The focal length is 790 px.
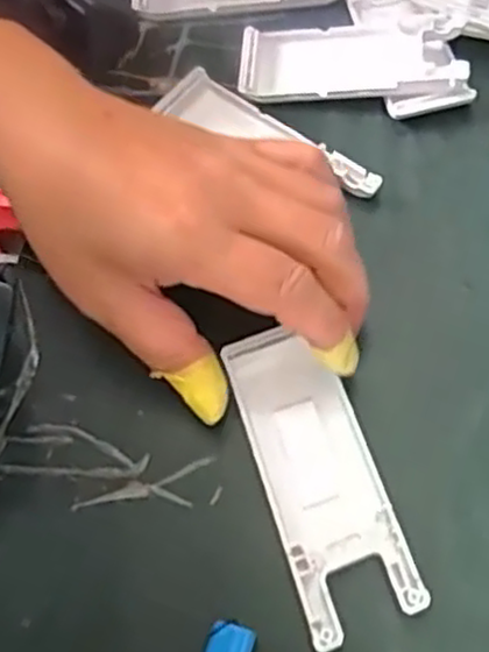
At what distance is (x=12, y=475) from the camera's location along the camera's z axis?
314 millimetres

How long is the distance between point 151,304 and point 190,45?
6.22 inches

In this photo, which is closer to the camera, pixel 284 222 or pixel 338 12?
pixel 284 222

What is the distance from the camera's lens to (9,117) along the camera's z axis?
0.284 meters

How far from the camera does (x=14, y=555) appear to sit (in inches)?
11.88

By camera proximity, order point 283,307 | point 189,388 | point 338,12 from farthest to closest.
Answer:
point 338,12 → point 189,388 → point 283,307

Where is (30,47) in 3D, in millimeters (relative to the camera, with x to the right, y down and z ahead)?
(-84, -110, 305)

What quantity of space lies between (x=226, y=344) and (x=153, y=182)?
0.237 ft

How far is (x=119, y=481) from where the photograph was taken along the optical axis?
30.9 cm

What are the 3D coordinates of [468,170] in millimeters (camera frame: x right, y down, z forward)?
(99, -68, 335)

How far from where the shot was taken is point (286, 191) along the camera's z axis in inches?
11.03

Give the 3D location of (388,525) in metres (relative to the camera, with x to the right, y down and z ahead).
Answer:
(0.051, 0.067, 0.286)

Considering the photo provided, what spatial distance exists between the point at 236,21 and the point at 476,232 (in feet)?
0.533

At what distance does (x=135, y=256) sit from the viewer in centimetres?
27.1

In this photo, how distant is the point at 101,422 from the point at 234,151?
0.375ft

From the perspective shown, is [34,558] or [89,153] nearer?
[89,153]

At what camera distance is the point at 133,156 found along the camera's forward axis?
274 mm

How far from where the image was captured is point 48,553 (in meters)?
0.301

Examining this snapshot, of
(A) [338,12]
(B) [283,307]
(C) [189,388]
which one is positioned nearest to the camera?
(B) [283,307]

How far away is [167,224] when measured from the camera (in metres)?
0.261

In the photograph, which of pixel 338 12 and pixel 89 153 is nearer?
pixel 89 153

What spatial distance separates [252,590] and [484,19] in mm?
261
